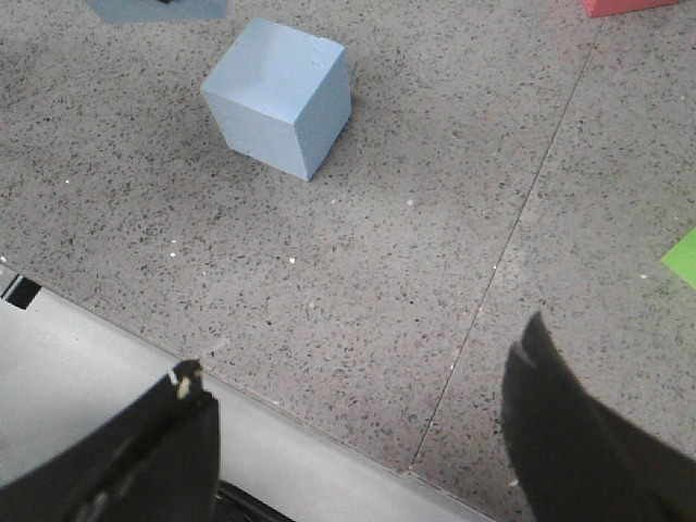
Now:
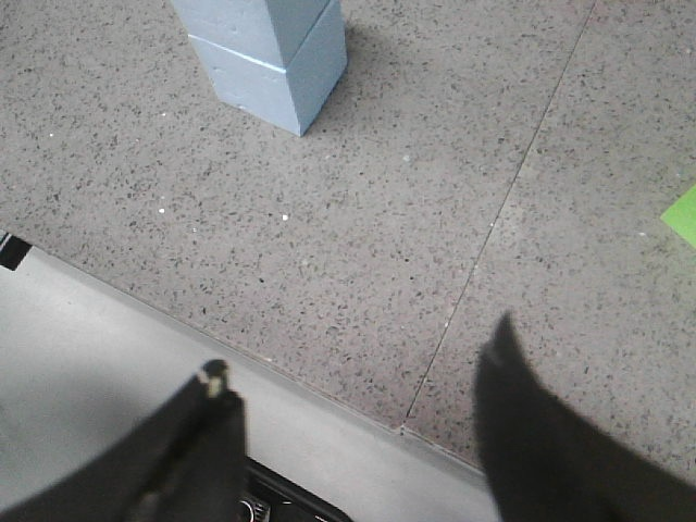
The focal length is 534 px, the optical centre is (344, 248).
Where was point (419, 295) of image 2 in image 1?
[424, 337]
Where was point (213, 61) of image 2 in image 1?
[224, 112]
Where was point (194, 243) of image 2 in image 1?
[203, 286]
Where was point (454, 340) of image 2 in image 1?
[459, 383]
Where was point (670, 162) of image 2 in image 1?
[668, 206]
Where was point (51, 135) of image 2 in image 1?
[67, 181]
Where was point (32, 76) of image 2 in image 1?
[50, 125]
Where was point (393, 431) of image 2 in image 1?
[399, 476]
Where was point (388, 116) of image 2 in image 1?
[392, 162]
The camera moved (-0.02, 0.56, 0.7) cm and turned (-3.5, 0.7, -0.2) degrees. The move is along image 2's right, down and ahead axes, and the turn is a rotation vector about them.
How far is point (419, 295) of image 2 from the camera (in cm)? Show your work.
Same point in image 1: (424, 337)
Lens distortion: small
With the camera's turn undone = (424, 337) rotated by (3.5, -0.7, 0.2) degrees = (416, 304)
Shift in y = 304 − 295 = 9 px, too small to triangulate
Estimated depth ≈ 28.8 cm
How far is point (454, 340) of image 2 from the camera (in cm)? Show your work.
Same point in image 1: (459, 383)
Lens distortion: small
With the camera's turn undone = (459, 383) rotated by (3.5, -0.7, 0.2) degrees = (450, 349)
Shift in y = 349 − 340 = 9 px, too small to triangulate
Estimated depth ≈ 27.8 cm
